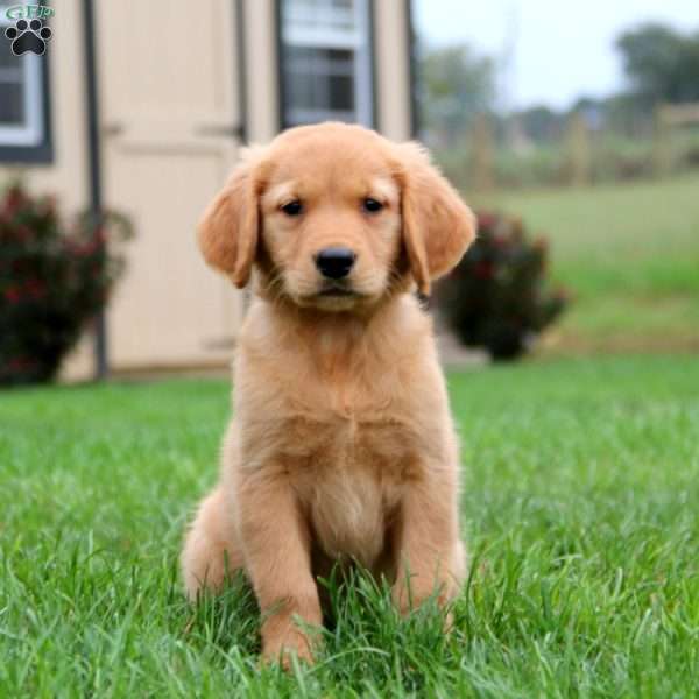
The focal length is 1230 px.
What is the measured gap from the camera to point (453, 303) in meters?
13.6

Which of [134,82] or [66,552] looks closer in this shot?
[66,552]

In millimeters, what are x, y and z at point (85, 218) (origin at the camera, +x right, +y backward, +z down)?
(-2063, -9625, -1025)

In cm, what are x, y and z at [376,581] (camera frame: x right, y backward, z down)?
(6, -271, 51)

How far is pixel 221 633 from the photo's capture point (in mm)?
2443

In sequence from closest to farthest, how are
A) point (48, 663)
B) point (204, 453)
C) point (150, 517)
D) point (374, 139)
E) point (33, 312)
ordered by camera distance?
point (48, 663), point (374, 139), point (150, 517), point (204, 453), point (33, 312)

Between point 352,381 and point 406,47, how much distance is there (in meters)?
9.31

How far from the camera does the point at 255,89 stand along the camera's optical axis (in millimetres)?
10719

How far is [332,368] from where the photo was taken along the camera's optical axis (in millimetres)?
2533

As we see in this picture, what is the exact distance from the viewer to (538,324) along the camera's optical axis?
44.7 feet

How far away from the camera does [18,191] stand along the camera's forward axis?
9398 millimetres

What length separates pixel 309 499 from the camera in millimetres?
2523

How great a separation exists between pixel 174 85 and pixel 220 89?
0.43m

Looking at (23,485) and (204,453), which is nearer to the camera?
(23,485)

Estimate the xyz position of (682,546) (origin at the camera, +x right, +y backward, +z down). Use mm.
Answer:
(814, -3012, 483)

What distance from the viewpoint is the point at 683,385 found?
9398mm

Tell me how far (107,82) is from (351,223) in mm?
7918

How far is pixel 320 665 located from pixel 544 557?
0.85 metres

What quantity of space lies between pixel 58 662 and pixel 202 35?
29.4 feet

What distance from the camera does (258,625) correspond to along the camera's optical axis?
255cm

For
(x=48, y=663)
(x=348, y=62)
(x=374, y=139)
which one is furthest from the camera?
(x=348, y=62)

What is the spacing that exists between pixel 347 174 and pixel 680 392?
6607mm

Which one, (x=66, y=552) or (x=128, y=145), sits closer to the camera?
(x=66, y=552)
